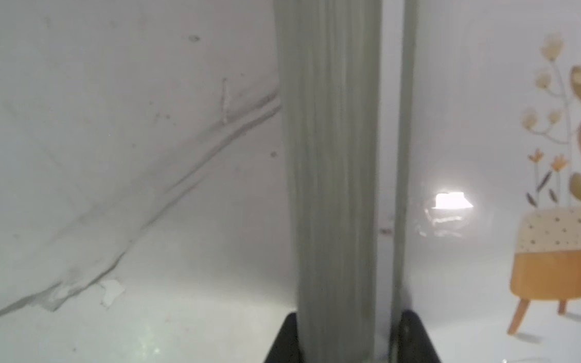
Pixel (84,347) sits 0.126 metres from the camera.
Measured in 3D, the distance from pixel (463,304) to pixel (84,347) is 0.115 metres.
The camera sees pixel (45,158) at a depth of 0.098 metres.
